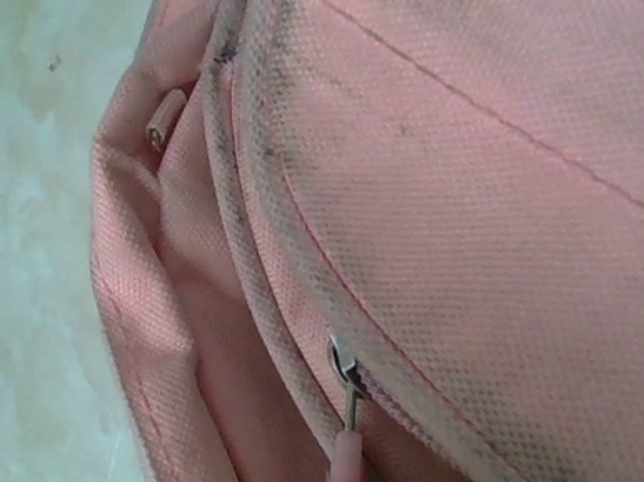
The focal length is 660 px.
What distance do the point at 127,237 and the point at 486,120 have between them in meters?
0.061

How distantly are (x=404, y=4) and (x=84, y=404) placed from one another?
6.13 inches

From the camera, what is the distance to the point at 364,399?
90 millimetres

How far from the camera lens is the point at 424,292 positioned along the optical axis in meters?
0.079

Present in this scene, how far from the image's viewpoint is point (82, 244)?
201 millimetres

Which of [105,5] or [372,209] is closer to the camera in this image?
[372,209]

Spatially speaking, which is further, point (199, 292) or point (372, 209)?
point (199, 292)

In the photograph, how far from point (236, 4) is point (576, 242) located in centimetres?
6.9

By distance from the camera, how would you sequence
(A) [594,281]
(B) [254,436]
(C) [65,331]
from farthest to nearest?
(C) [65,331], (B) [254,436], (A) [594,281]

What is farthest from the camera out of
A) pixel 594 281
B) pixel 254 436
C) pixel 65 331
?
pixel 65 331

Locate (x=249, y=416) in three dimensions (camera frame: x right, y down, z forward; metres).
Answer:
(-0.012, 0.028, 0.104)

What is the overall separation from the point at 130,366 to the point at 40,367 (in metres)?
0.115

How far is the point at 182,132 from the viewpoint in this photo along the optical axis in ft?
0.378

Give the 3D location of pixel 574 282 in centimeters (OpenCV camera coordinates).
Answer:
(2.8, 0.5, 7.3)

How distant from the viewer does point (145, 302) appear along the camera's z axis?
10.7cm

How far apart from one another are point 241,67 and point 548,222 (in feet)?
0.151

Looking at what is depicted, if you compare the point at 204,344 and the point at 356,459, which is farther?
the point at 204,344

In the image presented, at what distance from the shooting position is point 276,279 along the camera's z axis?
0.324 feet

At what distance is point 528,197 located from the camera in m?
0.077

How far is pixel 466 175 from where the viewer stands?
0.080 metres

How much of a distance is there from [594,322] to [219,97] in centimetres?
6.9

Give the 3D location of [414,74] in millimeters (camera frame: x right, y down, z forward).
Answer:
(12, -21, 84)

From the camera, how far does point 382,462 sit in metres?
0.089
